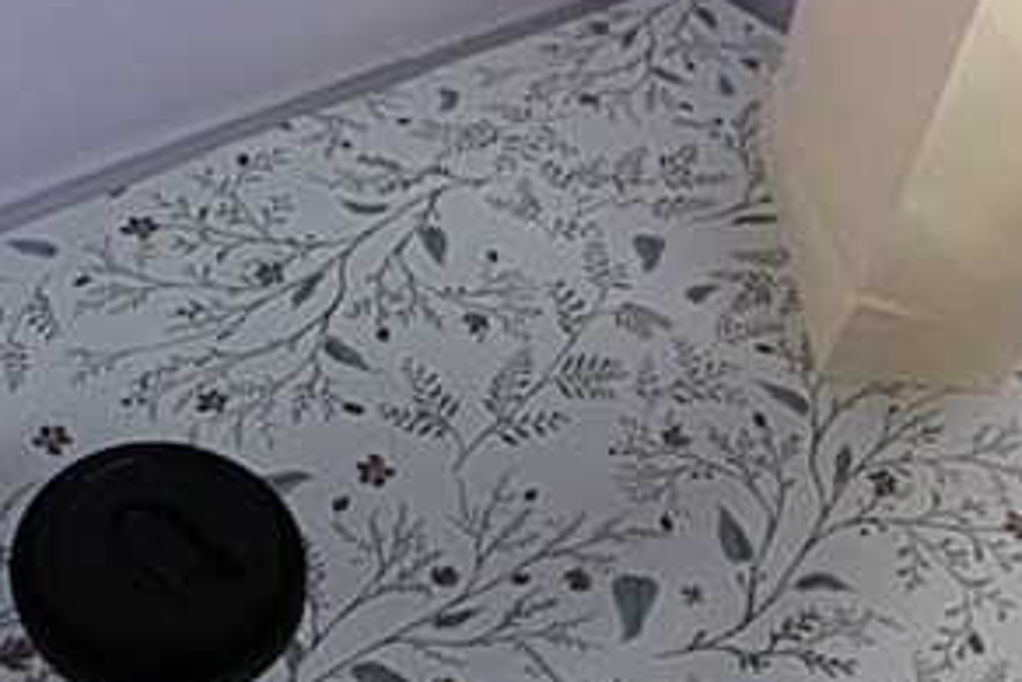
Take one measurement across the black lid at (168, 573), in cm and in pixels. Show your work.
Physical span ≈ 8.5 cm
Edge pixels: (12, 573), (302, 573)
Span in the image = 302 − 12 = 290 px
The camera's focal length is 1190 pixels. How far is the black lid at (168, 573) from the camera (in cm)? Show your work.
Depth = focal length × physical span ÷ span in the image = 1190 × 8.5 ÷ 290 = 34.9 cm
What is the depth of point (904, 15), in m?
0.503
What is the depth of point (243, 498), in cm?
34.9
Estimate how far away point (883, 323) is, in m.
0.548
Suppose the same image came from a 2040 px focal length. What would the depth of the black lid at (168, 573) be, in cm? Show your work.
Depth = focal length × physical span ÷ span in the image = 2040 × 8.5 ÷ 290 = 59.8 cm
